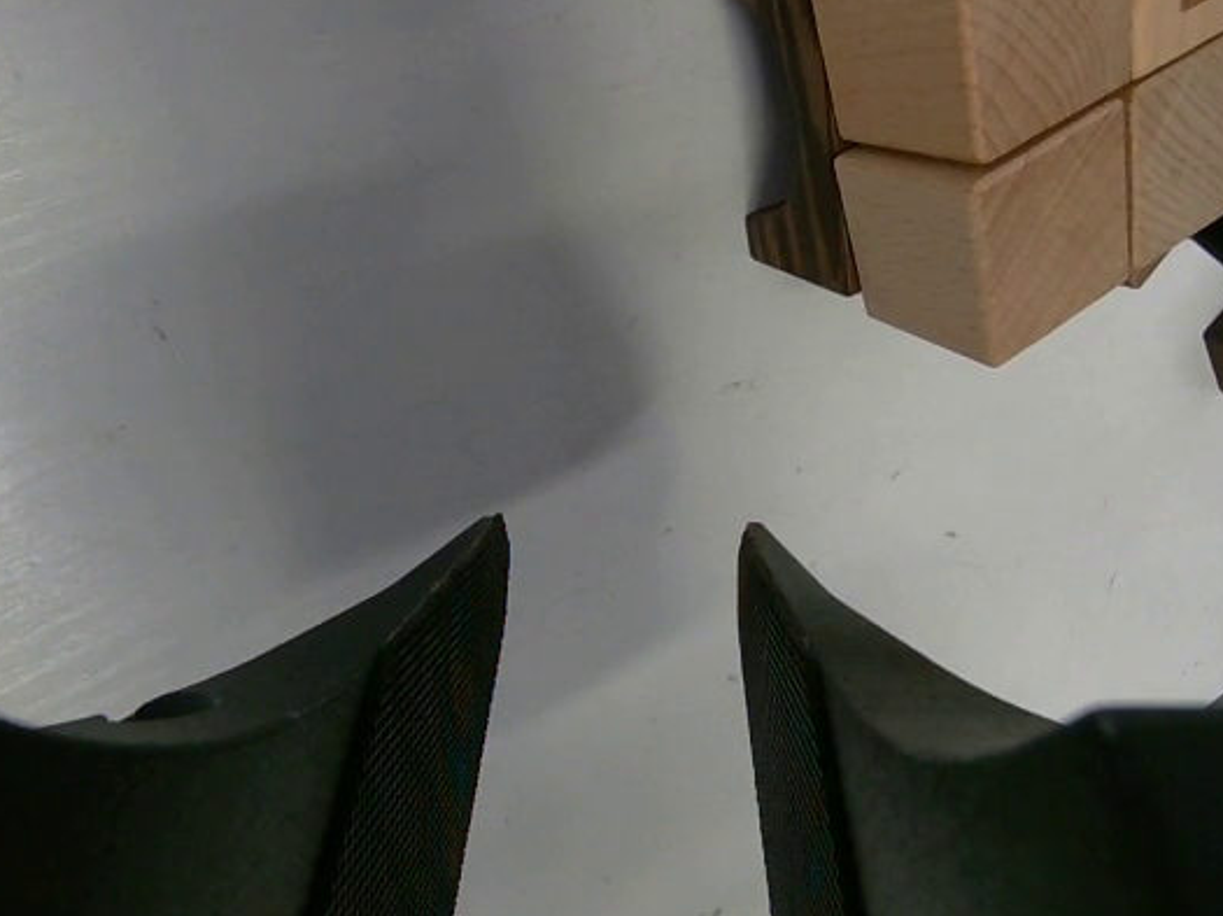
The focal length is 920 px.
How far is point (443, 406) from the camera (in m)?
0.160
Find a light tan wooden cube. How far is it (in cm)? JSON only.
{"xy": [979, 257], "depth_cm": 12.4}
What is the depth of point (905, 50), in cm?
11.9
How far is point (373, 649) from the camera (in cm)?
9.1
